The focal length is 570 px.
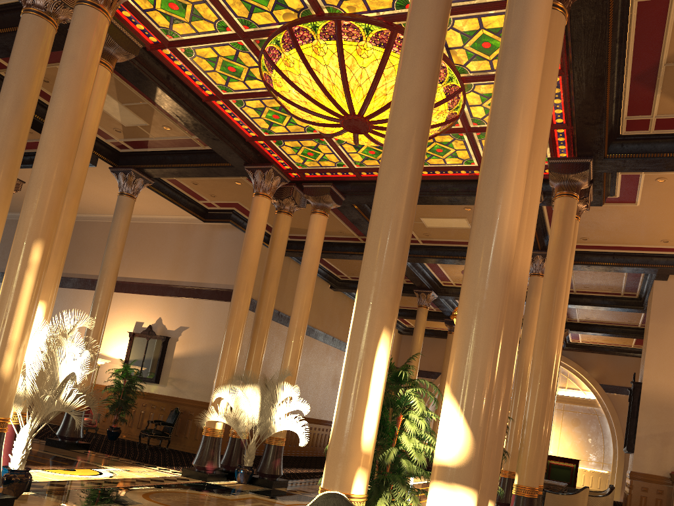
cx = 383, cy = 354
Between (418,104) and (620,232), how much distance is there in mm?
8898

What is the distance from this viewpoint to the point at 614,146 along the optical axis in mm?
8567

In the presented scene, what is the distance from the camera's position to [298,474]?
13.6 metres

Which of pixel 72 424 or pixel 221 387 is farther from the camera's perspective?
pixel 72 424

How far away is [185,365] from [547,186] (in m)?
10.1

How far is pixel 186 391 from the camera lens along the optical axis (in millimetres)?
15036

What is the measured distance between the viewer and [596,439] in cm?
2387

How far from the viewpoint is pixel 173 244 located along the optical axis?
16078 mm

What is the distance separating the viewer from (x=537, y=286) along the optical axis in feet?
42.5

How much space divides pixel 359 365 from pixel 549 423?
579cm

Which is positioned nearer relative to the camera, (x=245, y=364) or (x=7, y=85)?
(x=7, y=85)

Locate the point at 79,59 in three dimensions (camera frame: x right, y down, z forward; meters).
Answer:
(-3.24, -3.12, 6.06)

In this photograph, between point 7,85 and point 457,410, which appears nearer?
point 457,410

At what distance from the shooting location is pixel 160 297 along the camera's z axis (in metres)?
15.9

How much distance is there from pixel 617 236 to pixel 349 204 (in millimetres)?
5776

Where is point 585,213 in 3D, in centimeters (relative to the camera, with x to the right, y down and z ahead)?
(400, -280, 1137)

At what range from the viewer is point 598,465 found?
23.7m

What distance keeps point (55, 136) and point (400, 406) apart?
4.61 metres

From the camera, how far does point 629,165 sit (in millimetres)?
8686

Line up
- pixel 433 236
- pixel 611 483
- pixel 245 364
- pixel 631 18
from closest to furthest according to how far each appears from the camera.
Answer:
pixel 631 18, pixel 245 364, pixel 433 236, pixel 611 483

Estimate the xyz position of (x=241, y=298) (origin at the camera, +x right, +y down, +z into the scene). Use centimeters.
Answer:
(-262, -105, 1059)

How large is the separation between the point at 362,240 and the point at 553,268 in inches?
295

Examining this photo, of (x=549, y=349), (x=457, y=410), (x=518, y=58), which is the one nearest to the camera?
(x=457, y=410)
